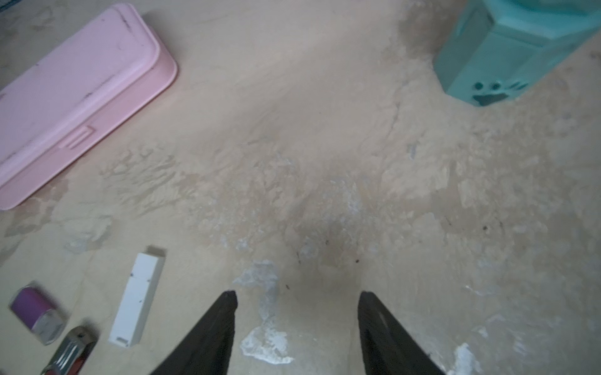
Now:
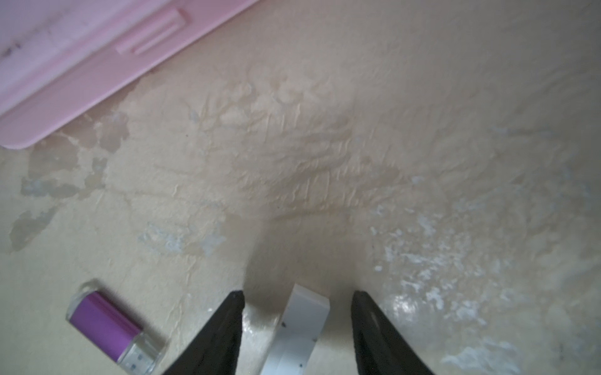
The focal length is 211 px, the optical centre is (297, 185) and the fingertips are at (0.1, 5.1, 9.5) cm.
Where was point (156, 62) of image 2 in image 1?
[83, 150]
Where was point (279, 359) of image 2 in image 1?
[128, 299]
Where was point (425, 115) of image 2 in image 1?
[209, 145]
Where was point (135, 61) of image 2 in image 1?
[70, 151]
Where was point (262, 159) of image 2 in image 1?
[132, 185]
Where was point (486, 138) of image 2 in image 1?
[238, 148]
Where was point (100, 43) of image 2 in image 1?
[49, 145]
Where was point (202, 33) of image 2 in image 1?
[105, 134]
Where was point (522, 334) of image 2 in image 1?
[274, 251]
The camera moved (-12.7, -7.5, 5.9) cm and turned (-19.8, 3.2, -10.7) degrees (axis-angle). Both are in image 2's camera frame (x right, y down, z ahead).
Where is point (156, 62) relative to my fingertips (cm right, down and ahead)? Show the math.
In image 1: (83, 150)
Lens distortion: small
With the camera's turn undone = (83, 150) rotated by (19.8, -3.2, 10.7) degrees = (36, 8)
Shift in x = 36 - 156 = -120 px
Pixels from centre = 36 - 297 = -261 px
Depth = (focal length · move right - pixels from centre · move ahead) / shift = (211 · (-12.7) - (-261) · 5.9) / (-120) = (-2679.7 - (-1539.9)) / (-120) = -1139.8 / (-120) = 9.5 cm
Right of the camera ≈ -6.3 cm
Down from the camera ≈ -5.2 cm
Offset = (right, down, depth) - fingertips = (-6.3, -5.2, 9.5) - (0.1, 5.1, 9.5) = (-6.4, -10.3, 0.0) cm
Between the fingers? no
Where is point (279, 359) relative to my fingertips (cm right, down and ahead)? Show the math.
In image 1: (128, 299)
Lens distortion: small
With the camera's turn undone = (128, 299) rotated by (19.8, -3.2, 10.7) degrees = (114, 189)
Shift in y = 189 - 359 = -170 px
Pixels from centre = 189 - 185 = 4 px
Depth = (focal length · move down - pixels from centre · move ahead) / shift = (211 · (-7.5) - 4 · 5.9) / (-170) = (-1582.5 - 23.6) / (-170) = -1606.1 / (-170) = 9.4 cm
Right of the camera ≈ -0.8 cm
Down from the camera ≈ 7.3 cm
Offset = (right, down, depth) - fingertips = (-0.8, 7.3, 9.4) - (0.1, 5.1, 9.5) = (-0.9, 2.2, -0.1) cm
Between the fingers? no
